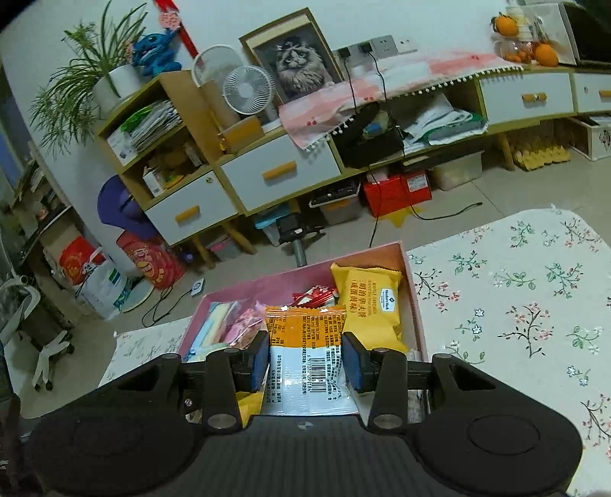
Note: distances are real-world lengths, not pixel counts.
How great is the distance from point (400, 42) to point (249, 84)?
0.598 meters

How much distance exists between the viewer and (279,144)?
825 millimetres

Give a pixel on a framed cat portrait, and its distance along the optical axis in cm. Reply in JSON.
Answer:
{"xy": [296, 61], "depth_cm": 84.0}

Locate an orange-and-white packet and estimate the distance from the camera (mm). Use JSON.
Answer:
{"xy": [305, 344], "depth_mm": 127}

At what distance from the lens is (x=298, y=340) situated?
12.8 cm

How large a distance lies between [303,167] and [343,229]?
26.8 cm

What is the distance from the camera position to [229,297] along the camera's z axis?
33.9 centimetres

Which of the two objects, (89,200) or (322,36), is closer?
(322,36)

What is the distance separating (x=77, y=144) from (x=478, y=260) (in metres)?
1.721

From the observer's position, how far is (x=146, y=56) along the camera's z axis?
0.722 m

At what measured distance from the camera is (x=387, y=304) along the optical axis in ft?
0.731

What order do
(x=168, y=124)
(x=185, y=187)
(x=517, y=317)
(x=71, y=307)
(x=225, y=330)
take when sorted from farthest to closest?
(x=71, y=307)
(x=185, y=187)
(x=168, y=124)
(x=225, y=330)
(x=517, y=317)

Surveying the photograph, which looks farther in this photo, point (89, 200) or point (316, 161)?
point (89, 200)

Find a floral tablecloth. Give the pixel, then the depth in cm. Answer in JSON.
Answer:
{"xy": [515, 306], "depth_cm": 19.9}

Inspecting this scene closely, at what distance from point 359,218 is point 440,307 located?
80.7 centimetres

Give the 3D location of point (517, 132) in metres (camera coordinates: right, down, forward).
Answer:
(0.832, -0.545, 0.790)

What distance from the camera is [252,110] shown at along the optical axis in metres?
0.865

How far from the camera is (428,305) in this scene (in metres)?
0.247

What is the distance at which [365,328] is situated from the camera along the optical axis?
206 millimetres

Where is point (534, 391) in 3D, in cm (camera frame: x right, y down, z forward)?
(16.4, 8.7, 14.1)
